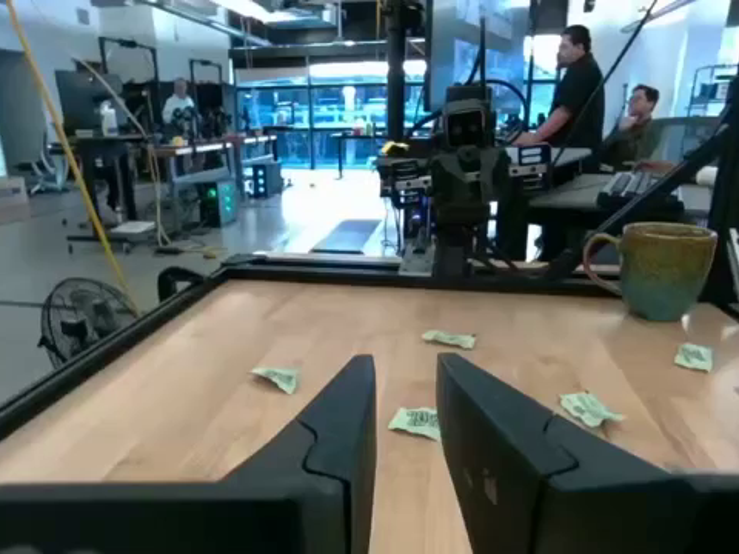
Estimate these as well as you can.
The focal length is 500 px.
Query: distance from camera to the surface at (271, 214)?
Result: 4.77 m.
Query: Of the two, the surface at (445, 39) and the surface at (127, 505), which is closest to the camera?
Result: The surface at (127, 505).
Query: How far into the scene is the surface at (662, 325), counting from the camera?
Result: 0.61 m.
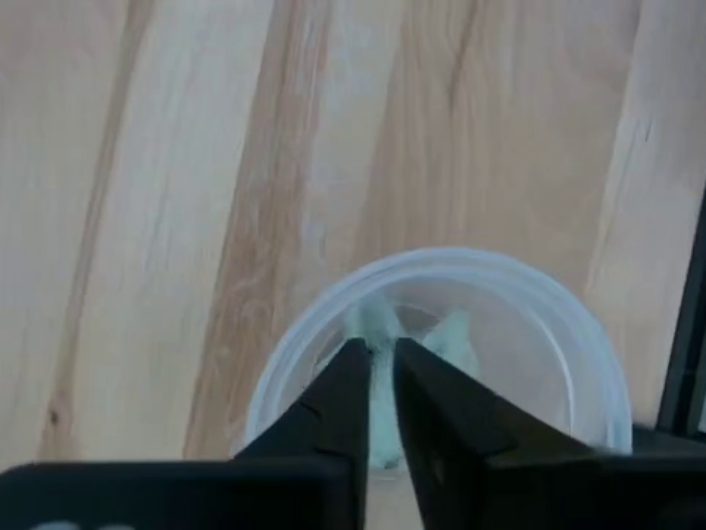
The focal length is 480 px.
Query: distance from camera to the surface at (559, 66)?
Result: 0.18 m.
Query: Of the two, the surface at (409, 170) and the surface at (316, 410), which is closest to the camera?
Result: The surface at (316, 410).
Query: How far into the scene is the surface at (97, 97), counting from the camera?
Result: 0.15 m.
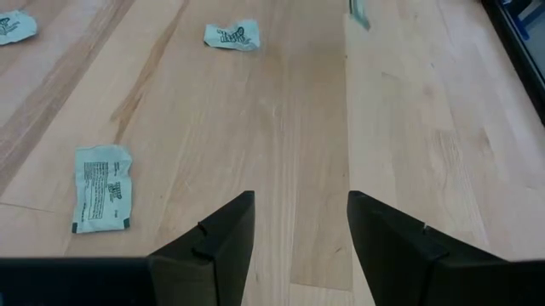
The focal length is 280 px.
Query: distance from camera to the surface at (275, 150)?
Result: 0.23 m.
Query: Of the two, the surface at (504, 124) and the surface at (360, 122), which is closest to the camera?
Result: The surface at (360, 122).
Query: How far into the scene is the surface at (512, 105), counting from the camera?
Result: 0.38 m.
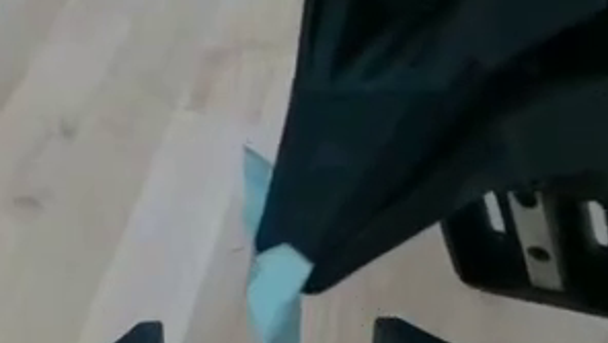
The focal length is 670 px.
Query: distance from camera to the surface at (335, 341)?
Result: 0.30 m.
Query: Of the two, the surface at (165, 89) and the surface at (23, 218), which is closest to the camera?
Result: The surface at (23, 218).
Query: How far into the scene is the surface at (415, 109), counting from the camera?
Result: 0.12 m.
